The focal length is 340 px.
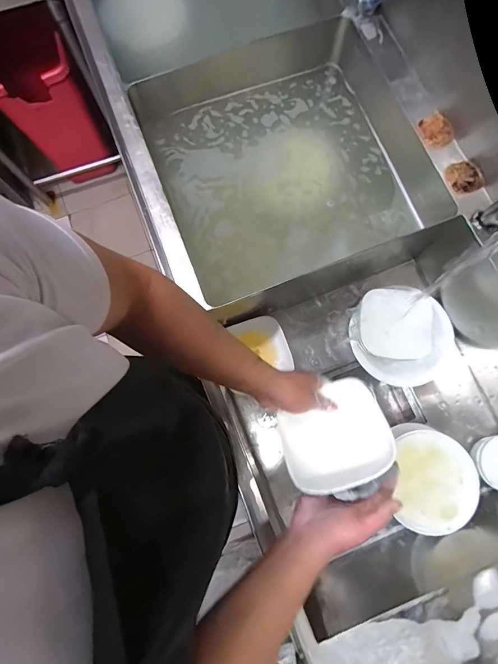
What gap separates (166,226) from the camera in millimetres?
629

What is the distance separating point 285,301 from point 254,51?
1.821ft

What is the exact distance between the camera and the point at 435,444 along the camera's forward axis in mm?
666

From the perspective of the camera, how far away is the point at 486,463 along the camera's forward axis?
0.691 metres

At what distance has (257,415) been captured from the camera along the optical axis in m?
0.758

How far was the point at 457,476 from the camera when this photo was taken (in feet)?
2.134

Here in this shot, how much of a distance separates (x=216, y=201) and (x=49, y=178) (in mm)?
1141

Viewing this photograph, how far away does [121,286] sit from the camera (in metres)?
0.332

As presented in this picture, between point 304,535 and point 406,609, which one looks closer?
point 304,535

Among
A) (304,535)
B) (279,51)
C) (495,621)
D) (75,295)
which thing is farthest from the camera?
(279,51)

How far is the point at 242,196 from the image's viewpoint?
756 millimetres

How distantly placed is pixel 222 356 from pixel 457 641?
0.550 metres

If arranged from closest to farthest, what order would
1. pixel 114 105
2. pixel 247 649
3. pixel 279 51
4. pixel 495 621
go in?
1. pixel 247 649
2. pixel 495 621
3. pixel 114 105
4. pixel 279 51

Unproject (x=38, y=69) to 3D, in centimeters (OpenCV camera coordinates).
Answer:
(-66.0, -82.6, 105.5)

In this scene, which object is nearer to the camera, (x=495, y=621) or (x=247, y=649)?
(x=247, y=649)

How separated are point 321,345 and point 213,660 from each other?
0.579 m

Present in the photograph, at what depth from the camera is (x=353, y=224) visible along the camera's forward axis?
29.08 inches

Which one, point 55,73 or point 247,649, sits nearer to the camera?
point 247,649

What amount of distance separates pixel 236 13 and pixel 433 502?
1515 mm

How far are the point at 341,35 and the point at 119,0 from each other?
58.2 cm

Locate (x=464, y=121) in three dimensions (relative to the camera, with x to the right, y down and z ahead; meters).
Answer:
(0.414, -0.403, 0.644)

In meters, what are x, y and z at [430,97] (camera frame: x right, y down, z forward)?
(0.366, -0.474, 0.678)

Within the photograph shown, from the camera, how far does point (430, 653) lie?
1.628 ft
